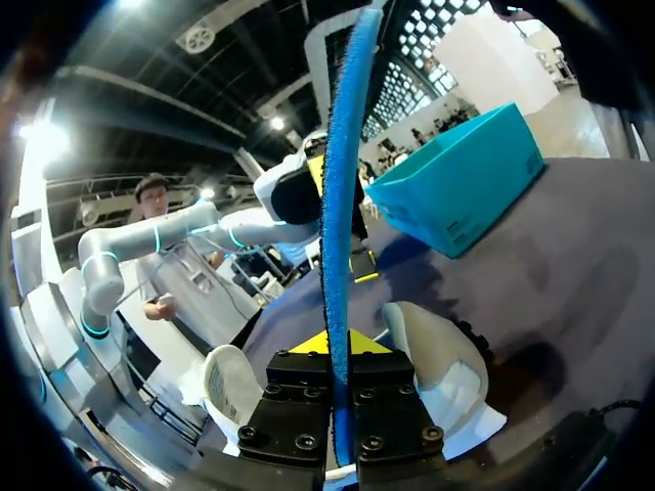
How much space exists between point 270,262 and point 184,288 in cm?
425.4

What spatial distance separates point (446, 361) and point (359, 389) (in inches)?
1.59

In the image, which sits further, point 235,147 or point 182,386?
point 235,147

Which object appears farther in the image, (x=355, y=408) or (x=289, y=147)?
(x=289, y=147)

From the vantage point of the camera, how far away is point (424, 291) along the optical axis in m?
0.287

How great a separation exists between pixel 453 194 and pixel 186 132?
19.726 ft

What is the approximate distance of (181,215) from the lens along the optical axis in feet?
1.734

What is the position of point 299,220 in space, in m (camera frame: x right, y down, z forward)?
(-0.057, -0.042, 0.284)

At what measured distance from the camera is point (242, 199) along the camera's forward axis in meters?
7.115

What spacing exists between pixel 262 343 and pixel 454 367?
1.973 ft

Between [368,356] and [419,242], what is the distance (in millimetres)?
371

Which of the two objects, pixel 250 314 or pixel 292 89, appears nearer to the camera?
pixel 250 314

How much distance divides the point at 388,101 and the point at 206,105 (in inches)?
232.48

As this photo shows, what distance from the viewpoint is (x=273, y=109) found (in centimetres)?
542.2

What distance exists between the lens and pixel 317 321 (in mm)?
444

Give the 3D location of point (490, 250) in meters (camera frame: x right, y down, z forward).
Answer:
(0.201, -0.002, 0.241)

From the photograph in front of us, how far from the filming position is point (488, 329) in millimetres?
159

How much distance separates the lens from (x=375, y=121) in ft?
22.035

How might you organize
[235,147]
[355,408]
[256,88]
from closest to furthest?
1. [355,408]
2. [256,88]
3. [235,147]

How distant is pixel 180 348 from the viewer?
212.9cm

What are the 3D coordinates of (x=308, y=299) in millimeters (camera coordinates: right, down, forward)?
(-97, 139, 614)

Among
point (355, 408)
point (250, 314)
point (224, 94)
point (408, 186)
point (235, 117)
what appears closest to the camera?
point (355, 408)

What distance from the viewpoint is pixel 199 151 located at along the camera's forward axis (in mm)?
4711
